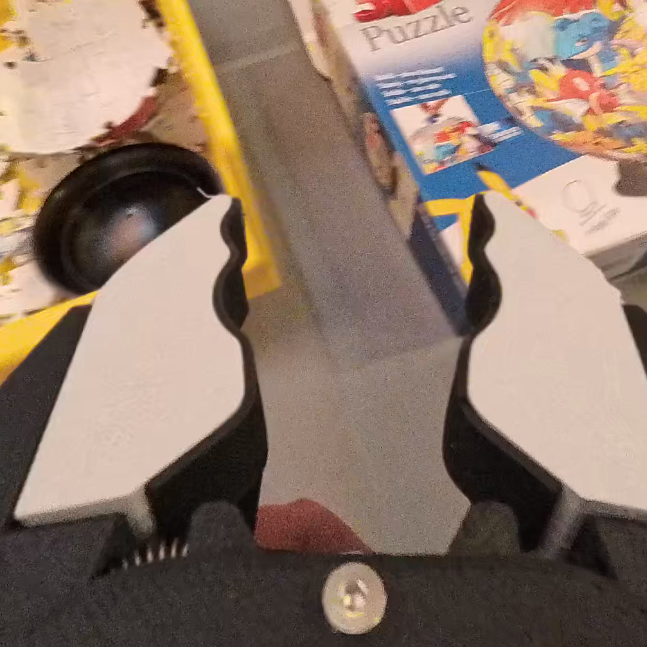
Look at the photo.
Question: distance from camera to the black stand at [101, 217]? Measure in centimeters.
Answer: about 26.3cm

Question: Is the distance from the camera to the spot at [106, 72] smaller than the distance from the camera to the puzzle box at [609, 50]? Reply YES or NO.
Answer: NO

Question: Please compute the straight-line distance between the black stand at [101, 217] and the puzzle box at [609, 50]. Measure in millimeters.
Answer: about 255mm

